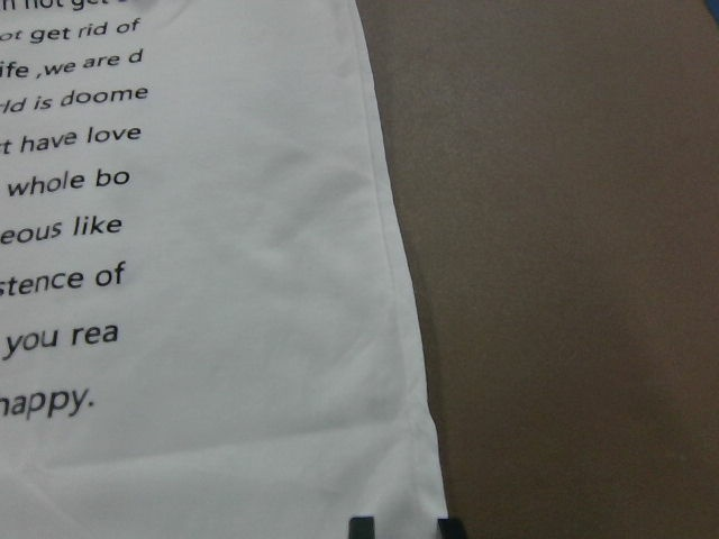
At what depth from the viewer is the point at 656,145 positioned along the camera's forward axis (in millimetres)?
213

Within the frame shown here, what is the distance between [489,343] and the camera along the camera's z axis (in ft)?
0.592

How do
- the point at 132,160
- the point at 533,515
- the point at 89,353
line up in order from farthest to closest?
1. the point at 132,160
2. the point at 89,353
3. the point at 533,515

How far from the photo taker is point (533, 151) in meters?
0.213

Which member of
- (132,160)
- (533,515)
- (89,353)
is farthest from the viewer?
(132,160)

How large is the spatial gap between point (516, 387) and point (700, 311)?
0.238ft

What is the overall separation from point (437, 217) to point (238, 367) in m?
0.093

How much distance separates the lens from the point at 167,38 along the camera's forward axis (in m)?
0.246

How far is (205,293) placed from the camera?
189 mm

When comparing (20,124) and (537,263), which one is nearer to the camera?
(537,263)

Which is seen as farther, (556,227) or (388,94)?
(388,94)

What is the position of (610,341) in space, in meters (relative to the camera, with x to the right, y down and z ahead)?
(0.086, 0.026, 0.179)

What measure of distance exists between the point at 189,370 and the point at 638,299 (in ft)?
0.524

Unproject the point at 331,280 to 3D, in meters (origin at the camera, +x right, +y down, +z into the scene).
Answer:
(-0.010, 0.005, 0.189)

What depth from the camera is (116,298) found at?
19.0 cm

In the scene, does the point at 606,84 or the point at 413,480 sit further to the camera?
the point at 606,84

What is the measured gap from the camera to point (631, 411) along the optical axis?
0.169 m

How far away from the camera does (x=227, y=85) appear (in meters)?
0.231

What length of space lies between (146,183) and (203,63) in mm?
67

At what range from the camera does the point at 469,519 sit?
15.8 cm

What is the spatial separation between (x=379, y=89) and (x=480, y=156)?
2.18 inches

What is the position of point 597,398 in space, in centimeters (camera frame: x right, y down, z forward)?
(7.8, 4.3, 17.1)

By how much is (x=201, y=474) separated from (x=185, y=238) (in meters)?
0.086
